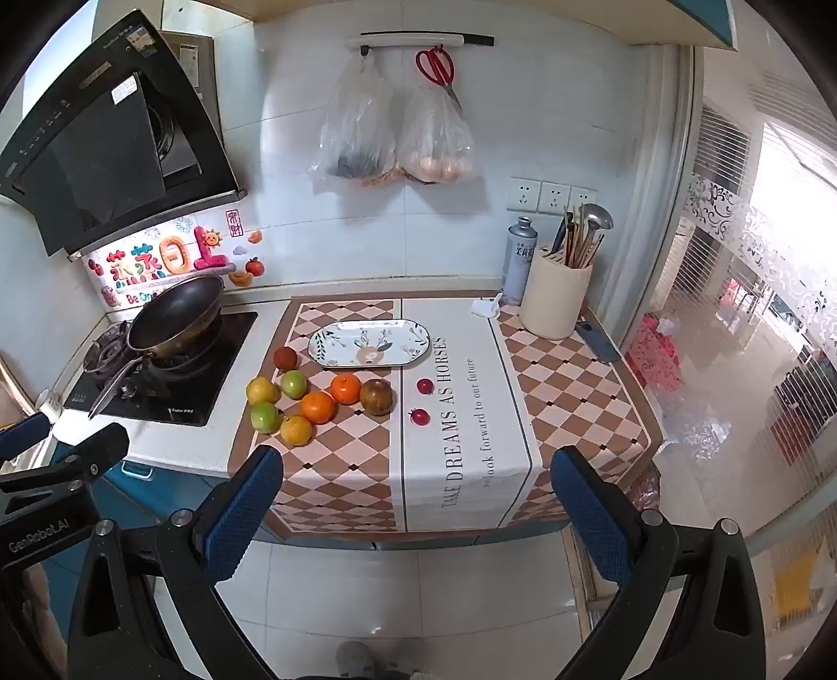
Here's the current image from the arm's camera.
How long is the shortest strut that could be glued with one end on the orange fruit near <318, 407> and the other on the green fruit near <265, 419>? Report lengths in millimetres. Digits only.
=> 45
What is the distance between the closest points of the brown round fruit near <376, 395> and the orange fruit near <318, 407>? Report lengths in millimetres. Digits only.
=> 56
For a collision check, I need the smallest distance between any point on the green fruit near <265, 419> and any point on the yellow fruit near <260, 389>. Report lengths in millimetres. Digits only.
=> 24
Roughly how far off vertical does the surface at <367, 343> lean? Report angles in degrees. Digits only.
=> 90
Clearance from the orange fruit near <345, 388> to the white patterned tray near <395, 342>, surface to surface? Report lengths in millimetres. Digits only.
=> 78
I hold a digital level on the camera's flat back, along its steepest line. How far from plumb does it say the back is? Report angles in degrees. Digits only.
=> 41
